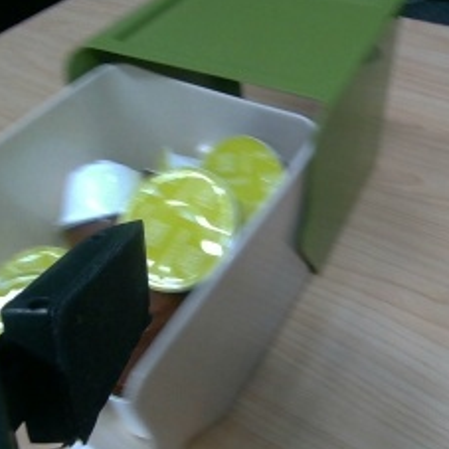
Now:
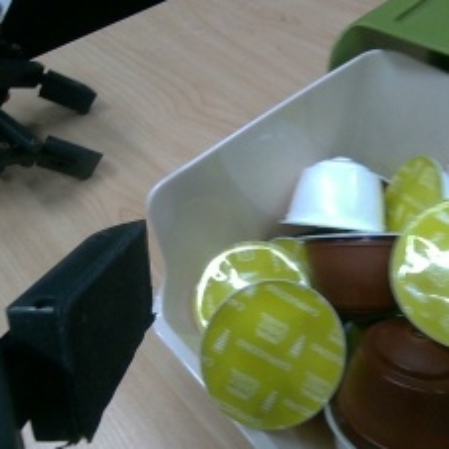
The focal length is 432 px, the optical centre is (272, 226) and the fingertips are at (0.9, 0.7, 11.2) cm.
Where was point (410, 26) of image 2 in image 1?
[132, 44]
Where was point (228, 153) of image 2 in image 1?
out of view
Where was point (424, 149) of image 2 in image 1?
[179, 141]
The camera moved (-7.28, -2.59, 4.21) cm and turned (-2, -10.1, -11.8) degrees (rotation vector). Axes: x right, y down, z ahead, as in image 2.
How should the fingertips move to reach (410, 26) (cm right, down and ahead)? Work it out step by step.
Same point in image 1: (132, 44)
Lens distortion: small
Without the rotation = (132, 44) rotated by (2, 10.1, 11.8) degrees = (251, 16)
Disparity in x = 251 - 410 = -159 px
Pixels from centre = 251 - 272 = -21 px
Depth = (focal length * move right - pixels from centre * move ahead) / disparity = (432 * (-7.28) - (-21) * 4.21) / (-159) = (-3144.96 - (-88.41)) / (-159) = -3056.55 / (-159) = 19.2 cm
Right of the camera = (x - centre x) * depth / focal length = (410 - 272) * 19.2 / 432 = 6.1 cm
Down from the camera = (y - centre y) * depth / focal length = (26 - 226) * 19.2 / 432 = -8.9 cm
From the fingertips = (right, down, depth) - fingertips = (6.1, -8.9, 19.2) - (0.9, 0.7, 11.2) = (5.2, -9.6, 8.0) cm
Would the fingertips close on that exact spot? no
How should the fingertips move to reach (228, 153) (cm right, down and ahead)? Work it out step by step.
Same point in image 1: out of view, so can't triangulate
Depth: about 17.1 cm
Right of the camera = (x - centre x) * depth / focal length = (228 - 272) * 17.1 / 432 = -1.7 cm
Down from the camera = (y - centre y) * depth / focal length = (153 - 226) * 17.1 / 432 = -2.9 cm
From the fingertips = (right, down, depth) - fingertips = (-1.7, -2.9, 17.1) - (0.9, 0.7, 11.2) = (-2.6, -3.6, 5.9) cm
Would the fingertips close on that exact spot? no
